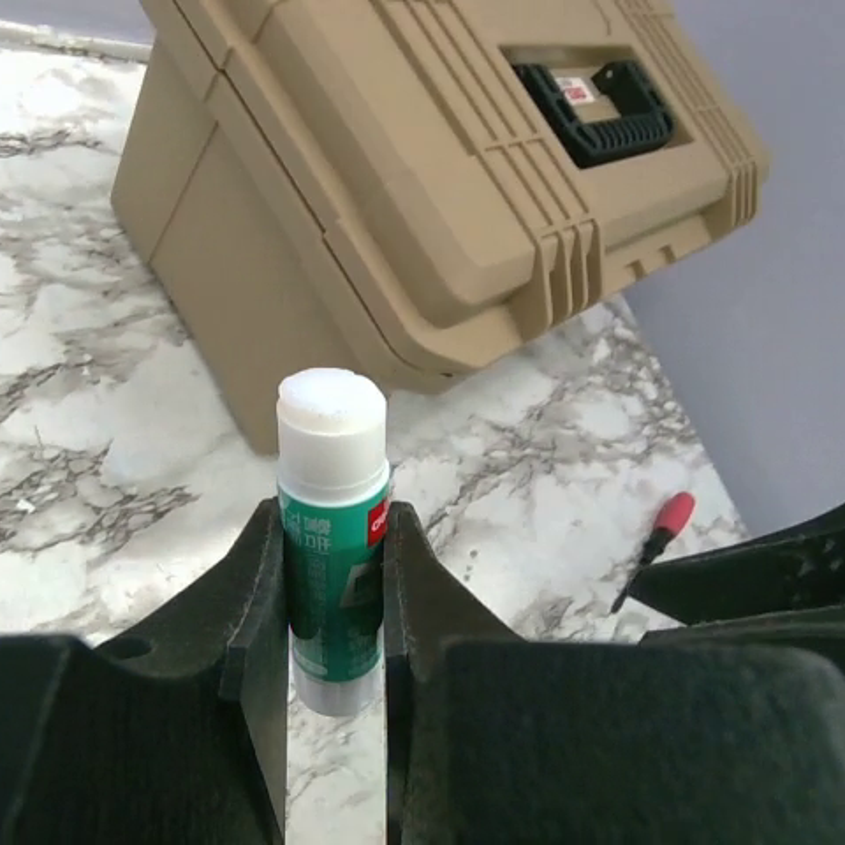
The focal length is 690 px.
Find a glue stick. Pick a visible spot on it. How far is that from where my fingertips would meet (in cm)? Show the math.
Where the fingertips would meet: at (342, 518), depth ≈ 14.9 cm
Glue stick: at (335, 470), depth ≈ 10.8 cm
Forward = object depth - fingertip depth = 10.8 - 14.9 = -4.1 cm
Right of the fingertips ≈ 0.1 cm
Down from the fingertips ≈ -1.3 cm
Distance = sqrt(forward^2 + right^2 + down^2) = sqrt((-4.1)^2 + 0.1^2 + (-1.3)^2) = 4.3 cm
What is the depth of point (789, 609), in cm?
26.0
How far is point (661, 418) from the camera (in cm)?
71.8
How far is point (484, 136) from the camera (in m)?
0.310
